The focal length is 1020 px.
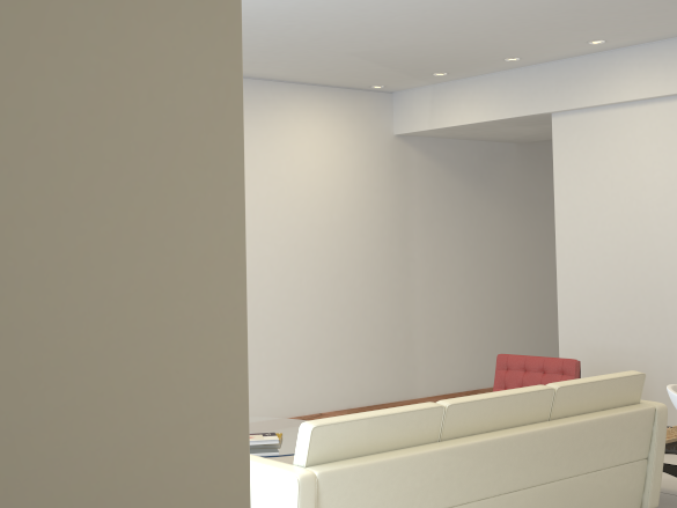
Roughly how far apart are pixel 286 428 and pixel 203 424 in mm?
5123

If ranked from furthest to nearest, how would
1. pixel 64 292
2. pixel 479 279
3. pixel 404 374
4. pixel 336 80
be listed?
pixel 479 279 → pixel 404 374 → pixel 336 80 → pixel 64 292

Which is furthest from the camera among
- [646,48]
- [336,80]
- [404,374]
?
[404,374]

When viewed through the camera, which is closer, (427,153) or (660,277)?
(660,277)

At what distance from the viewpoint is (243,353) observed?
6.98ft

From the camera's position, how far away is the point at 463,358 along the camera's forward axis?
10889mm

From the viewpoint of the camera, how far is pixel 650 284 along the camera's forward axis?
8.15 metres

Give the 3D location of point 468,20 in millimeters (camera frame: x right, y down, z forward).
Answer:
(898, -1619, 7033)

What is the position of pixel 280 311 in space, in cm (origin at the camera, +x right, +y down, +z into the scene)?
(-53, 53, 938)

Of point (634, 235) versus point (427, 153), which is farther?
point (427, 153)

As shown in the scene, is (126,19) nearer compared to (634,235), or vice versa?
(126,19)

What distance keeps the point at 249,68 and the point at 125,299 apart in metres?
7.00

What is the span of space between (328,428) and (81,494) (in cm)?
245

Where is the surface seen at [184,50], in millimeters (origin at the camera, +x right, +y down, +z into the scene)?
(-310, -410, 2040)

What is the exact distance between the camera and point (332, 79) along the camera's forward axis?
9.39 m

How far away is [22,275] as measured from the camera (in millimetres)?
1828

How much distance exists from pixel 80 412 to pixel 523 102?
24.8ft

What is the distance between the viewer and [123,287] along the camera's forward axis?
6.41 ft

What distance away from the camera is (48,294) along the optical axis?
1858 millimetres

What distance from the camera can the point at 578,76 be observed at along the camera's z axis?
8518 mm

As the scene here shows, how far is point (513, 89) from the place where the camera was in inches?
357

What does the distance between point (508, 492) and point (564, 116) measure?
4551 mm

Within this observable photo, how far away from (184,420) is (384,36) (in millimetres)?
5844
